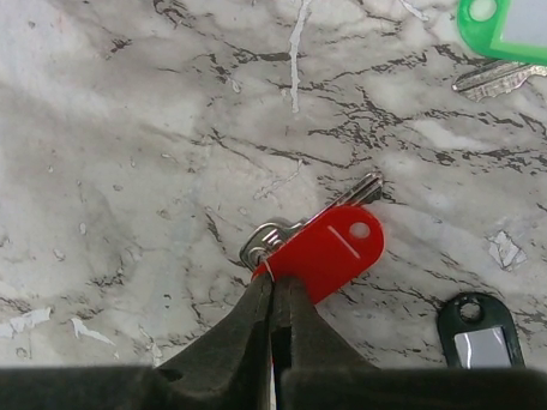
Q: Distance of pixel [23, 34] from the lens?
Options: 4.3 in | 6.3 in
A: 6.3 in
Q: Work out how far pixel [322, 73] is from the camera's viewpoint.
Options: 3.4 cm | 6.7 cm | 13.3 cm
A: 13.3 cm
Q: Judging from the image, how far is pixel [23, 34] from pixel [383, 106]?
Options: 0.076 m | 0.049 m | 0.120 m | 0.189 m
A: 0.120 m
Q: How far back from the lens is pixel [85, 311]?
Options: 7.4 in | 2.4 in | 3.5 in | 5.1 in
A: 7.4 in
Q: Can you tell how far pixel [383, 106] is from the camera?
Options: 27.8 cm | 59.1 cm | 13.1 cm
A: 13.1 cm
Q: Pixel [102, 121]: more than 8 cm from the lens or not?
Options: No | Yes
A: Yes
